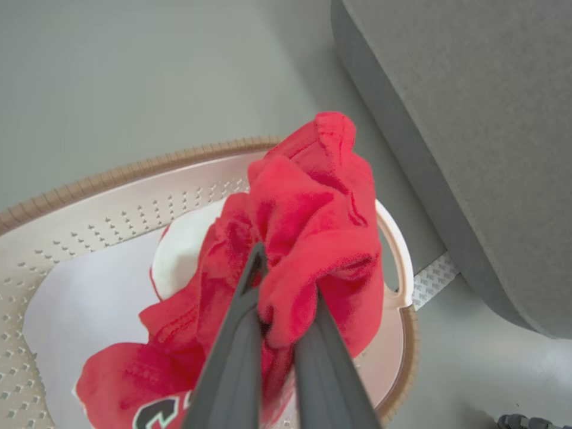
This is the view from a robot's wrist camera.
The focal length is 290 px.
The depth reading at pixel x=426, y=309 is 43.2 cm.
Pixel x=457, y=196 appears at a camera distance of 35.8 cm.
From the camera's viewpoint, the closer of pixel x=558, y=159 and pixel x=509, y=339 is pixel x=558, y=159.
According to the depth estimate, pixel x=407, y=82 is 35.5 cm from the camera.
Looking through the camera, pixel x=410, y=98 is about 36.0 cm away.
